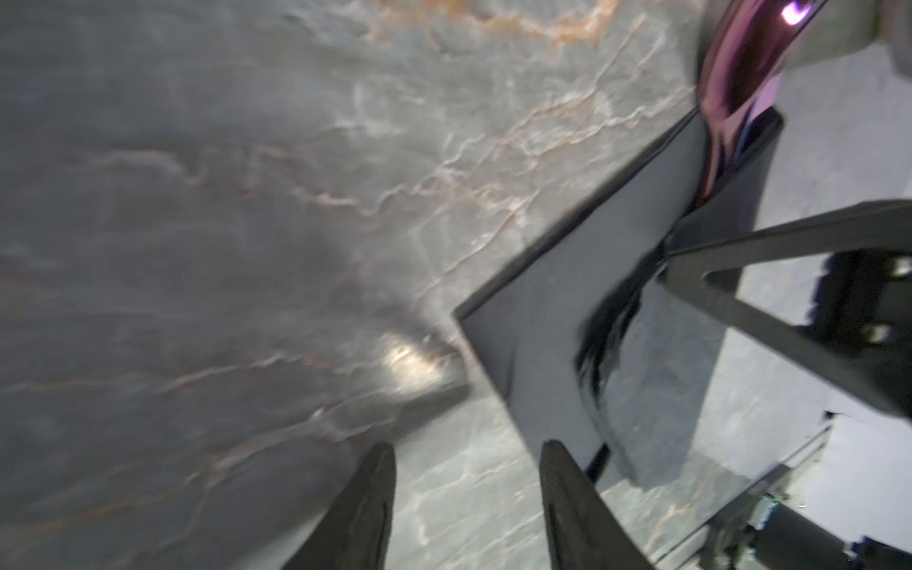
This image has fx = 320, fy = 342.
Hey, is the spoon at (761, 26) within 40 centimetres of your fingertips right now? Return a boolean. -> True
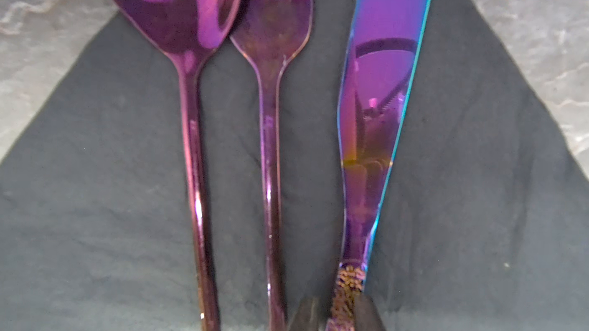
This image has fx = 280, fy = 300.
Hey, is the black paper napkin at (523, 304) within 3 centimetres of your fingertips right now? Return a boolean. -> False
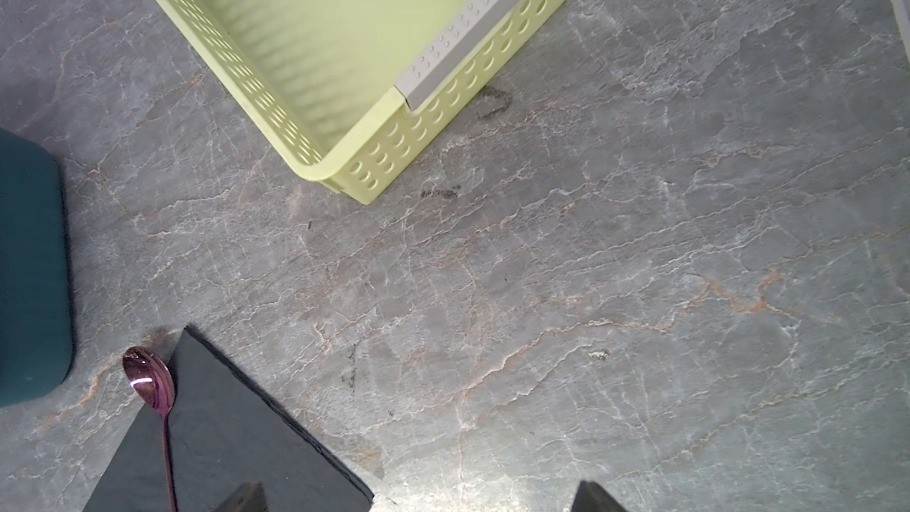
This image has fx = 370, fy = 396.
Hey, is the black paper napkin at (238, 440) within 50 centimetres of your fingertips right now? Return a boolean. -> True
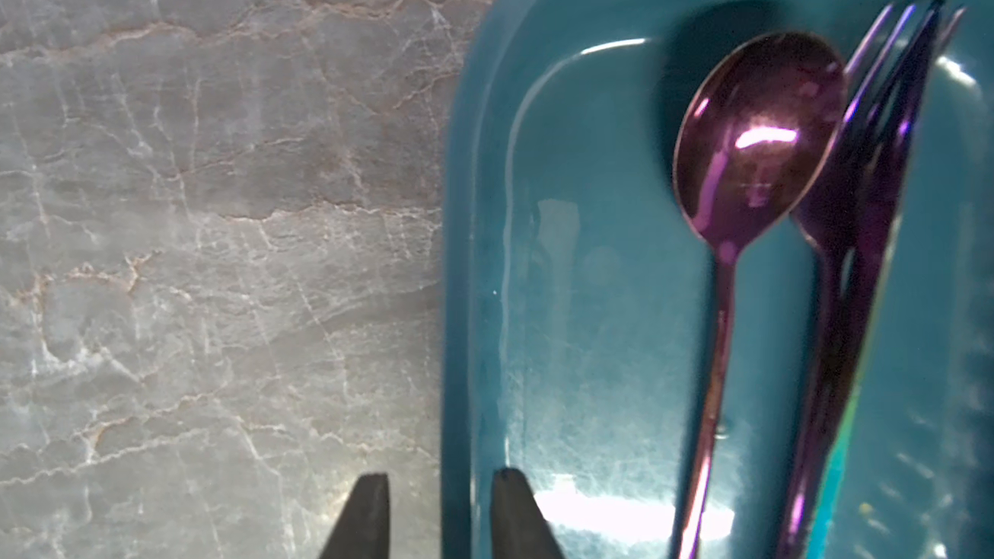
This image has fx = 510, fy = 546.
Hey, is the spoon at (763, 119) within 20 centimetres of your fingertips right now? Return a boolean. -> True
